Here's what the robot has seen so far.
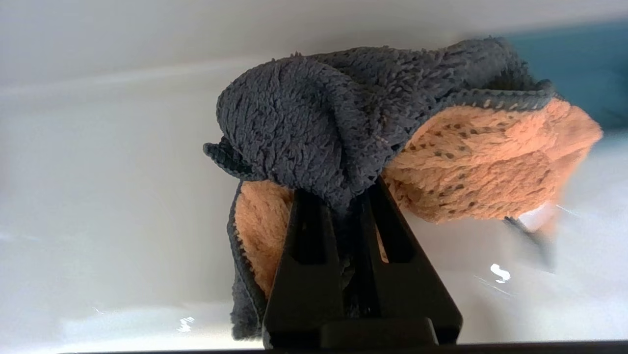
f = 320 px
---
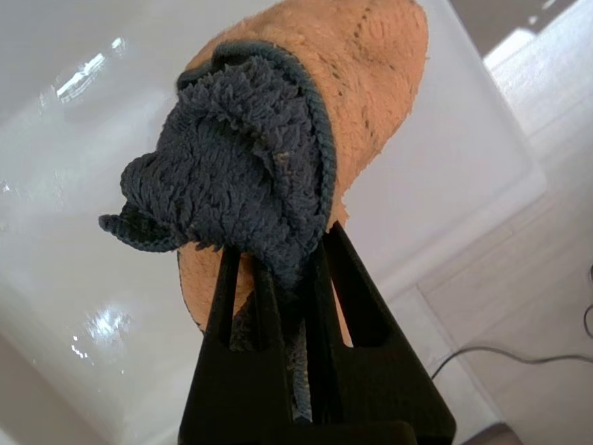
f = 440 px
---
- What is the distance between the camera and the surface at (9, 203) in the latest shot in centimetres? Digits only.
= 28.8
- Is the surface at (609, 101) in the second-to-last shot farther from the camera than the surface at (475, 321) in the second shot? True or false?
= false
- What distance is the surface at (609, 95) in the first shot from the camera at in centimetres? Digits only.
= 18.7
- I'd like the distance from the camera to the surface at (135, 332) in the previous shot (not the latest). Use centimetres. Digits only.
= 19.9
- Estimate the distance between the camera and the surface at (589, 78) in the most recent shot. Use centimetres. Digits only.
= 116.2
